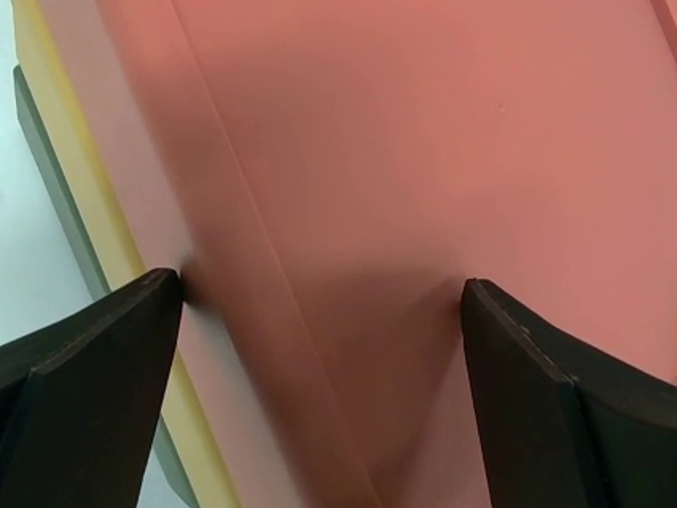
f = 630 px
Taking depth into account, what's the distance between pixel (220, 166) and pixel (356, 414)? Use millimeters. approx 57 mm
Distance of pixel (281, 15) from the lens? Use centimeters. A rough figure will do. I'd estimate 13 cm.
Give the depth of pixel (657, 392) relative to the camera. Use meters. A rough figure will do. Maybe 0.08 m.
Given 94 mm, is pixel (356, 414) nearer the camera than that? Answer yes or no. no
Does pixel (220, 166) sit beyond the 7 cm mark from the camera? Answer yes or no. yes
